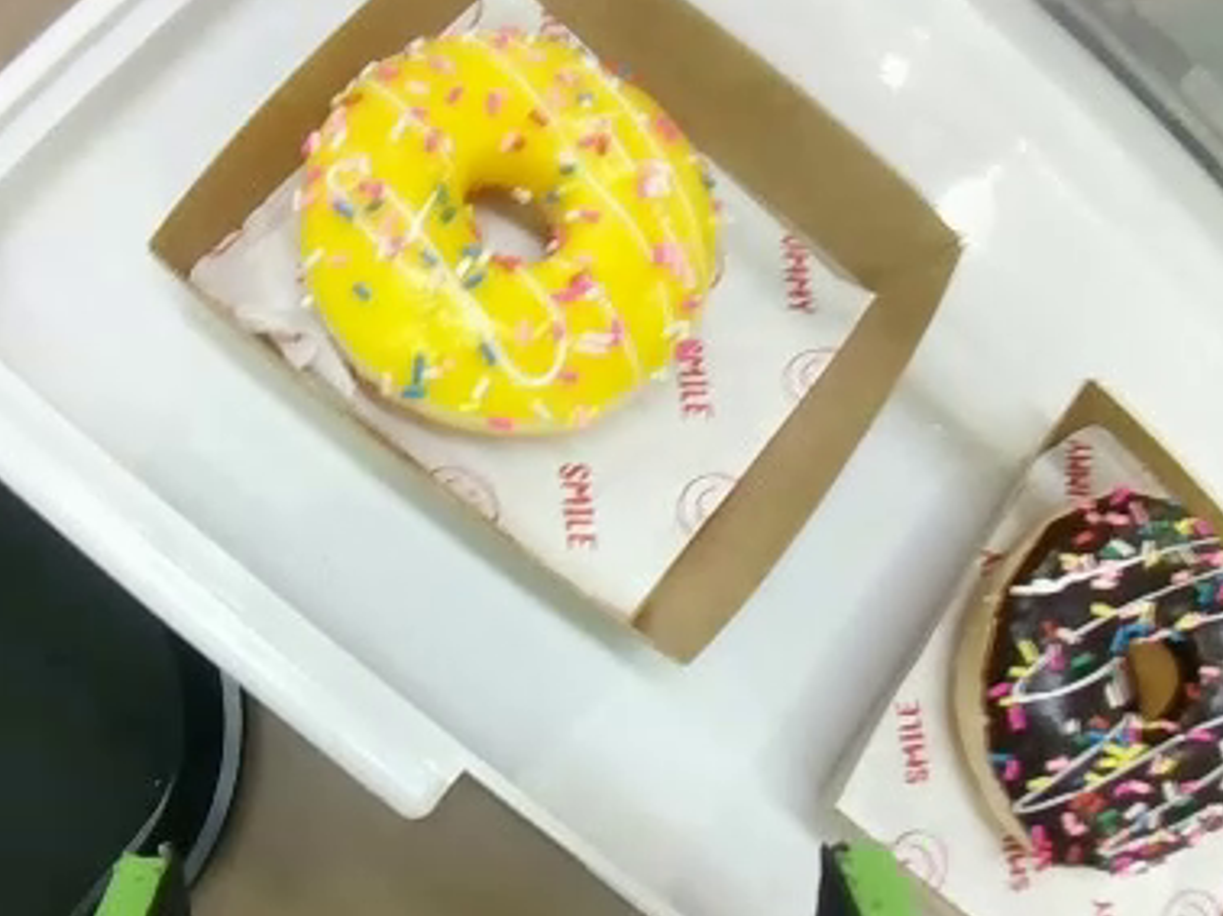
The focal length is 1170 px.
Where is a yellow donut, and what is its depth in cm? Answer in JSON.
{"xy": [480, 341], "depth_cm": 23.6}
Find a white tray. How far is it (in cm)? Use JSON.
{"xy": [221, 490], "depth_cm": 25.6}
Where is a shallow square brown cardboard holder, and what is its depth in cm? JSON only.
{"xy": [739, 108], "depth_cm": 27.1}
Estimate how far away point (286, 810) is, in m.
0.251
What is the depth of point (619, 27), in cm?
27.3
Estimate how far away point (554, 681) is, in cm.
26.0
